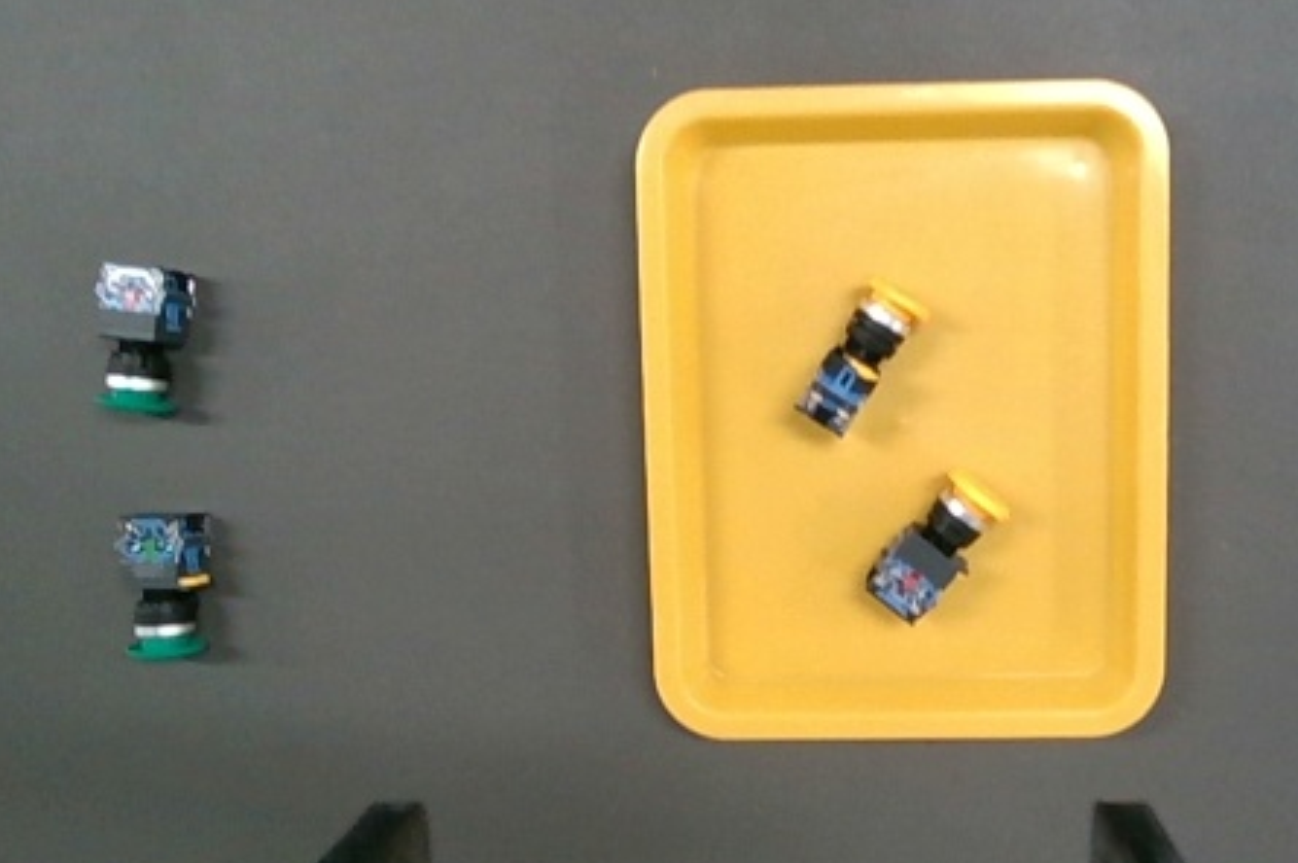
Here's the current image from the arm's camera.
What does the yellow tray at 1010,199 measure across (centimetres)? Return JSON.
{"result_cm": 26.4}

Distance of the yellow tray at 1010,199 from the lens (centimetres)? Return JSON.
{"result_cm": 58.3}

